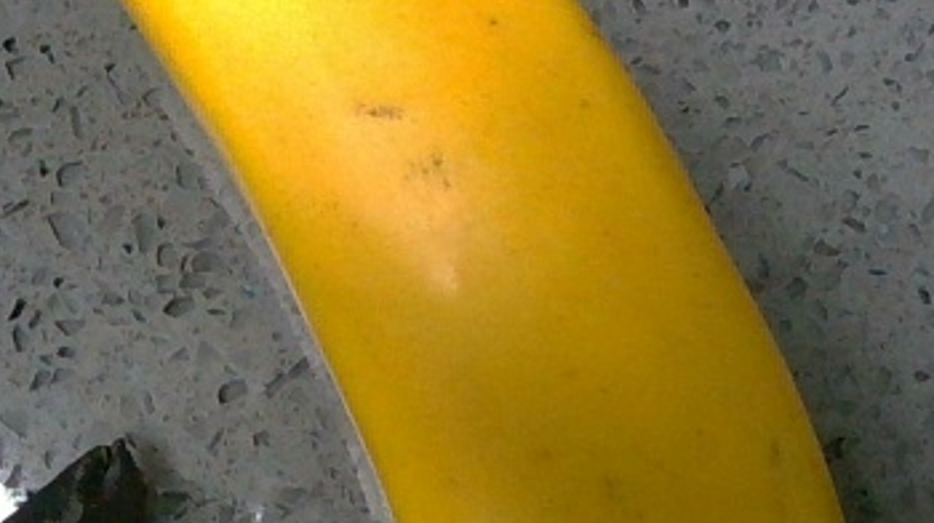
in gripper-cam coordinates, is the yellow banana at <543, 334> an up move or a down move?
Up

